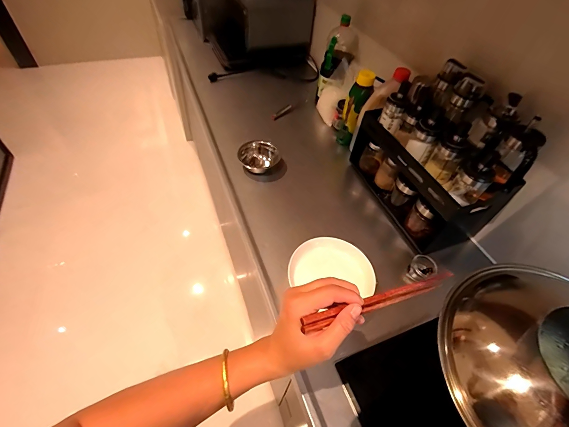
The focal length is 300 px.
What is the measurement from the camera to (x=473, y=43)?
923 mm

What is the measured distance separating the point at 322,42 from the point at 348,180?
0.806 m

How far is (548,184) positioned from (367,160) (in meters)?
0.457

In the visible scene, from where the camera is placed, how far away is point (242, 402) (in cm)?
124.6

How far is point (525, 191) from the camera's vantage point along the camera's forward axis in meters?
0.685

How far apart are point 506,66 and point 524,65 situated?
2.9 cm

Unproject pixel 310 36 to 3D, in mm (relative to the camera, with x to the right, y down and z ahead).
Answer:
(125, -852, 1430)

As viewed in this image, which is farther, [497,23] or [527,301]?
[497,23]

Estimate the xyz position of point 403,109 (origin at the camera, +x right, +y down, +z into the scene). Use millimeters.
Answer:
(316, -276, 790)

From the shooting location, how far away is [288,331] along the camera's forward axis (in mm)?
298

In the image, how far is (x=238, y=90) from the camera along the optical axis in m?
1.369

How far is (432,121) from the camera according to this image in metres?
0.708

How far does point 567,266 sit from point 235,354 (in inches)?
30.29

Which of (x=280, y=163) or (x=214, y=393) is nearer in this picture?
(x=214, y=393)

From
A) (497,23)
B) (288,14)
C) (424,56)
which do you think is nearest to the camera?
(497,23)

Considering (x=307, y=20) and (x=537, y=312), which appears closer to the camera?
(x=537, y=312)

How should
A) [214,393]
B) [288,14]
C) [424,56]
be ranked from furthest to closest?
[288,14] > [424,56] > [214,393]

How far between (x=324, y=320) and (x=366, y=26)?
1.102m

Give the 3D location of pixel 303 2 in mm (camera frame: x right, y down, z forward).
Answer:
(86, -957, 1347)

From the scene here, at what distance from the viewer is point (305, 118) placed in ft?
3.859

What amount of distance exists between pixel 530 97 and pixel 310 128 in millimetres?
691

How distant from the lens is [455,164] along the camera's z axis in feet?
2.294

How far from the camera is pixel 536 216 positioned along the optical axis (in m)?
0.679
